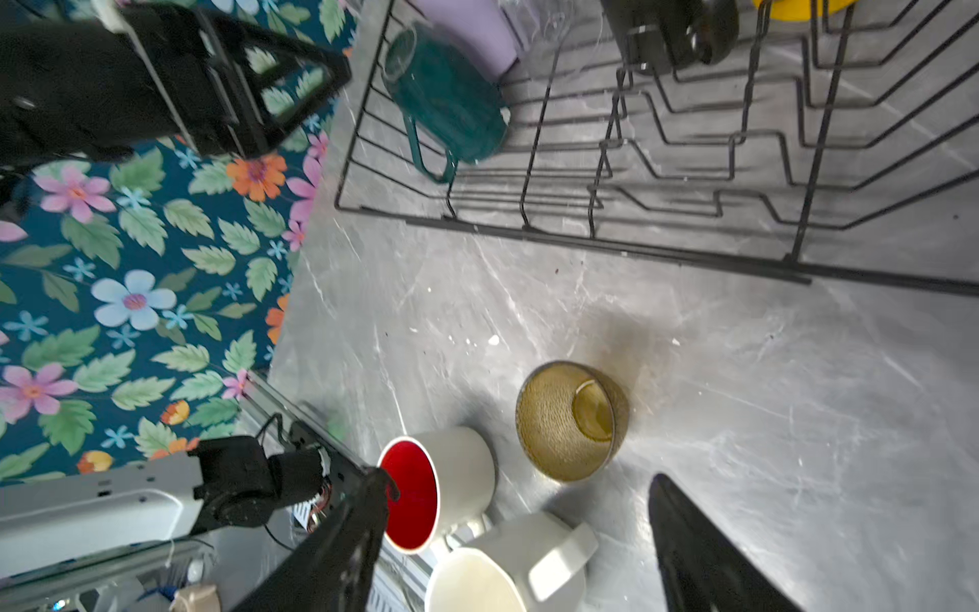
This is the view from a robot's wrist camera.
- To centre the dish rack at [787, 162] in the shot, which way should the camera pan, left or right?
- Right.
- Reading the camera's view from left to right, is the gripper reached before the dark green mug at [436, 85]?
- No.
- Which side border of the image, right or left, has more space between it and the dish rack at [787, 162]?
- Left.
